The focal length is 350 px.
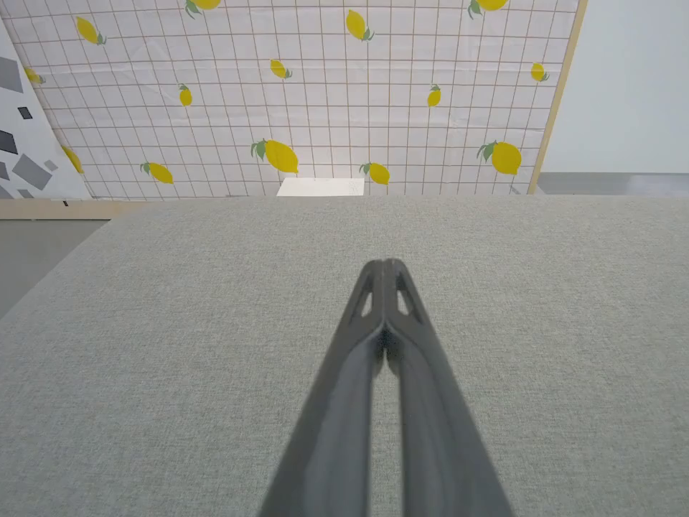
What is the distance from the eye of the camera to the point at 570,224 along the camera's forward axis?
36.1 cm

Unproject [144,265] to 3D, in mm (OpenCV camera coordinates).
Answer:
(-194, 6, 352)

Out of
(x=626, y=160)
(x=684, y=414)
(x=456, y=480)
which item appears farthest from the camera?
(x=626, y=160)

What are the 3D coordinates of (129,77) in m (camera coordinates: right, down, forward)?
(-0.509, -0.429, 0.833)

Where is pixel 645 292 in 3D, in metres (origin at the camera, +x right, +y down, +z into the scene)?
(0.253, 0.029, 0.271)

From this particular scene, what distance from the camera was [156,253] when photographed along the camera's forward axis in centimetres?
36.9

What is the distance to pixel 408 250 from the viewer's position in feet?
1.103

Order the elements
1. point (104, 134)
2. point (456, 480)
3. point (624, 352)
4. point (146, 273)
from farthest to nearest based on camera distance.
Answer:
point (104, 134) > point (146, 273) > point (624, 352) > point (456, 480)

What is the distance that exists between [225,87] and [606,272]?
2.803 feet

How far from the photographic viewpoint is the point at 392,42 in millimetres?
740

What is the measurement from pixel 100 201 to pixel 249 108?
1.897 ft

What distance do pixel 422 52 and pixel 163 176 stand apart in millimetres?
761

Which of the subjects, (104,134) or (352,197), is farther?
(104,134)

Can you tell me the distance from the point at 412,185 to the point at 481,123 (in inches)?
9.30

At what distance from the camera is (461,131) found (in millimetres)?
851

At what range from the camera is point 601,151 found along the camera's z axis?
1.031 m

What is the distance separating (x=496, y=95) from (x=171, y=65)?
76.4 cm

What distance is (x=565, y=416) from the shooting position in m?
0.202

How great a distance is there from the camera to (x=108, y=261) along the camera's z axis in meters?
0.370

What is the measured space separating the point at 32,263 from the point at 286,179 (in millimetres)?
736

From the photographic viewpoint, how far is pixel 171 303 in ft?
0.997

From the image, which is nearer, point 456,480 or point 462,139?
point 456,480

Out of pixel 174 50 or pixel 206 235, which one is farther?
pixel 174 50
